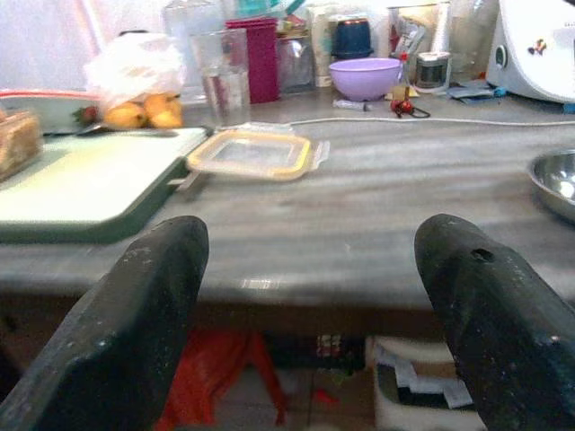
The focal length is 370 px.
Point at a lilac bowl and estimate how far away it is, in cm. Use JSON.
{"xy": [362, 80], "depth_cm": 65.2}
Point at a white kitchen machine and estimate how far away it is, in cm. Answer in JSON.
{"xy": [532, 60], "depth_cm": 54.1}
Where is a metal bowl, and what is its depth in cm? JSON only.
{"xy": [552, 170], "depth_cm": 31.8}
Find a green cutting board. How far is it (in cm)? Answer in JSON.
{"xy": [92, 189], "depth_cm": 37.7}
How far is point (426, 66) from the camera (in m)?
0.699
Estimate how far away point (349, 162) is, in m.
0.432
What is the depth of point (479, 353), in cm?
7.3
